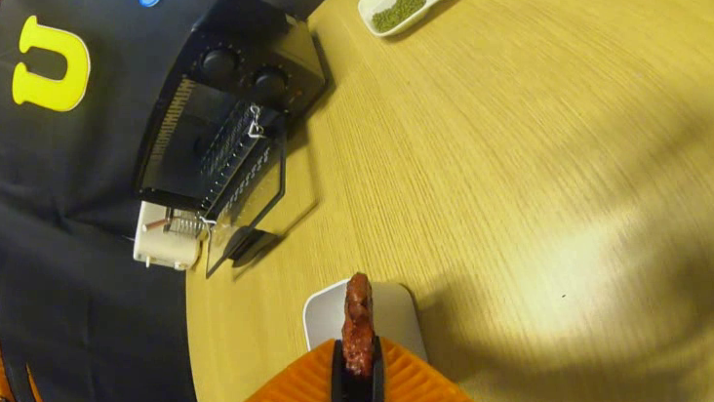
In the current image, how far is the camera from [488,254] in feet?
0.536

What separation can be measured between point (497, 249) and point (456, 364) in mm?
80

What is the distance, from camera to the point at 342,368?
0.342 ft

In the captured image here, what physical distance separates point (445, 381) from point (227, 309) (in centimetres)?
43.9

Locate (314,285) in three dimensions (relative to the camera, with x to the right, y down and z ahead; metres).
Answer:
(-0.039, 0.089, 0.279)

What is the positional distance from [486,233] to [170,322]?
53.10 inches

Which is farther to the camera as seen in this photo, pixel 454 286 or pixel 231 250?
pixel 231 250

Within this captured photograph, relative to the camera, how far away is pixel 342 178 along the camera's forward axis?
29.2 centimetres

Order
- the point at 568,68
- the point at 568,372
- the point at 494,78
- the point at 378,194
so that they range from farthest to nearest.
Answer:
the point at 378,194 → the point at 494,78 → the point at 568,68 → the point at 568,372

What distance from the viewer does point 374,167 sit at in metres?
0.262

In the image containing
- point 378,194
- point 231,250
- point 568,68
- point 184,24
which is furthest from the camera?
point 184,24

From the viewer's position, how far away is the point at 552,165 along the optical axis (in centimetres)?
14.5

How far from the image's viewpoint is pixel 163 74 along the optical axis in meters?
0.600

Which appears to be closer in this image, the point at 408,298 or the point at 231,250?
the point at 408,298

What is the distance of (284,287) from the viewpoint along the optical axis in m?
0.321

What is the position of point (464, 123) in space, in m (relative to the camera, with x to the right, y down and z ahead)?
(0.073, -0.060, 0.199)

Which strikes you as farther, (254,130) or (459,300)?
(254,130)

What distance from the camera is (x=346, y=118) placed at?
0.317 meters

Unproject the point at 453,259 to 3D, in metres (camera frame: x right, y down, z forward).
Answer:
(0.058, 0.039, 0.180)

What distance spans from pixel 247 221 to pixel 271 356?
177 mm

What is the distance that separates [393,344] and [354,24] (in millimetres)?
427

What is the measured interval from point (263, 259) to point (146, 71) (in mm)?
628

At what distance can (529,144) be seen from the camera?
0.159 m
